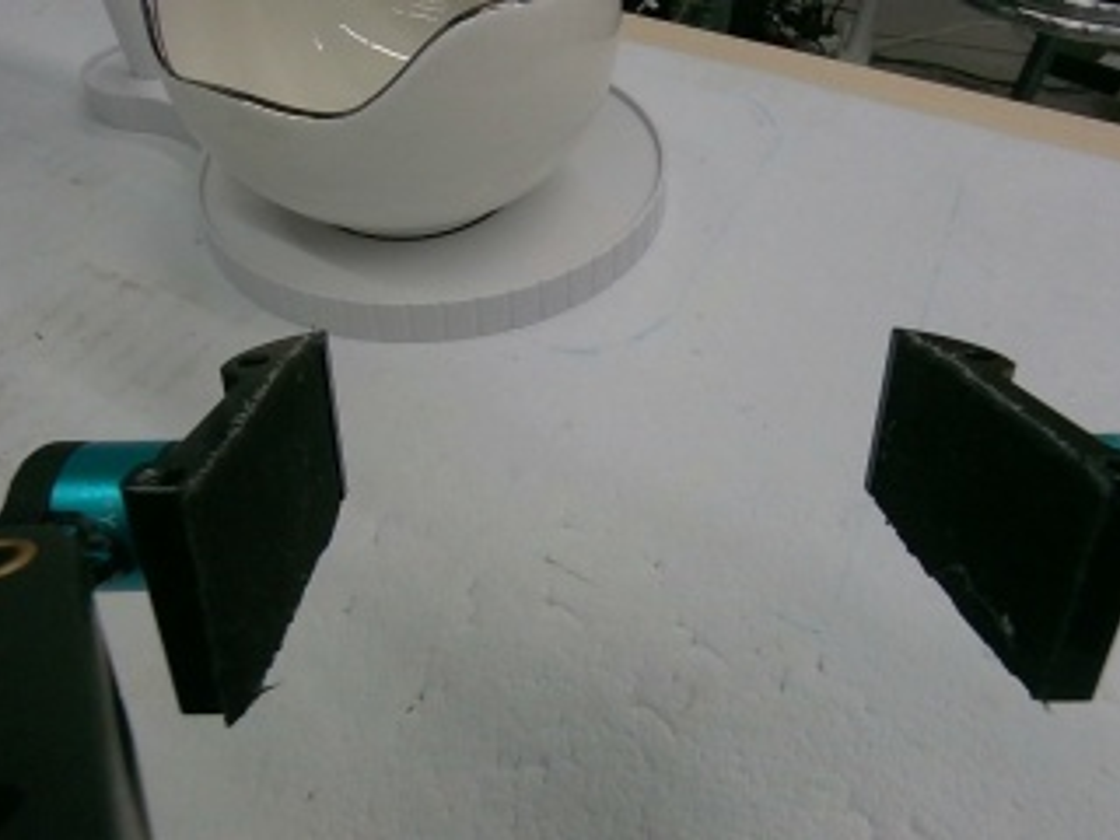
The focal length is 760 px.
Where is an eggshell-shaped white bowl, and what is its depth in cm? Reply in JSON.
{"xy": [390, 127], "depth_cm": 18.5}
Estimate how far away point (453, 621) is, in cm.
17.2
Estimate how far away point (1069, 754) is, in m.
0.15
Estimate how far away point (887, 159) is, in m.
0.30
